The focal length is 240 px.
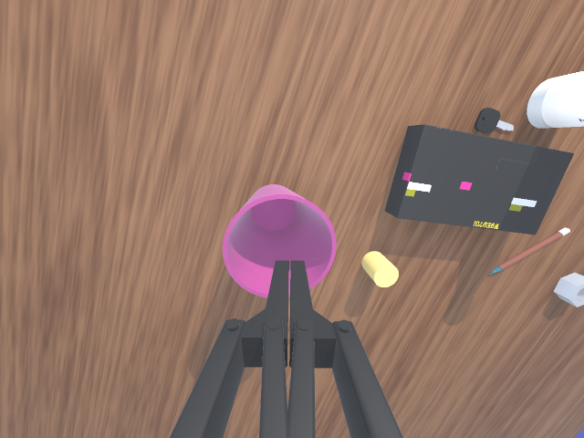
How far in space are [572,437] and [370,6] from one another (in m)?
0.840

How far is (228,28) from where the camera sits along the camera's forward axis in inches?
8.39

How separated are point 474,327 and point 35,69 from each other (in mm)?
588

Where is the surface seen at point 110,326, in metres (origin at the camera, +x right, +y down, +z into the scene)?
(-0.215, 0.127, 0.287)

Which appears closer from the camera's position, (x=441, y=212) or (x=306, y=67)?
(x=306, y=67)

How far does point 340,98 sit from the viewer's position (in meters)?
0.241

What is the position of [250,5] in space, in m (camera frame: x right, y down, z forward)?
(-0.036, -0.185, 0.210)

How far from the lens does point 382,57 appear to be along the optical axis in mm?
235

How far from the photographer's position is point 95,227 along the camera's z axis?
25.1 cm

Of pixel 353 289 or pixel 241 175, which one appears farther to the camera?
pixel 353 289

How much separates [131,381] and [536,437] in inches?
28.68

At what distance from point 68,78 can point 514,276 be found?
558 mm

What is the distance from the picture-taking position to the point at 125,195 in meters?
0.245

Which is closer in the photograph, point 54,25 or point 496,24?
point 54,25

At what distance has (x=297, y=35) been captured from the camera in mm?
221

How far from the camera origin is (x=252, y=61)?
223 millimetres

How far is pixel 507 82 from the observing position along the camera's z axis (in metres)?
0.256

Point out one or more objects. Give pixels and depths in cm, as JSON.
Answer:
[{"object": "pen", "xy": [531, 250], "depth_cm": 32.0}, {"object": "key", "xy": [491, 121], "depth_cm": 26.4}, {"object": "box", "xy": [474, 180], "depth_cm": 25.3}, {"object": "cup", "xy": [277, 239], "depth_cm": 25.3}, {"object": "cylinder", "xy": [380, 269], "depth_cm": 26.6}, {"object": "nut", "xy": [571, 288], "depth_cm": 33.6}]
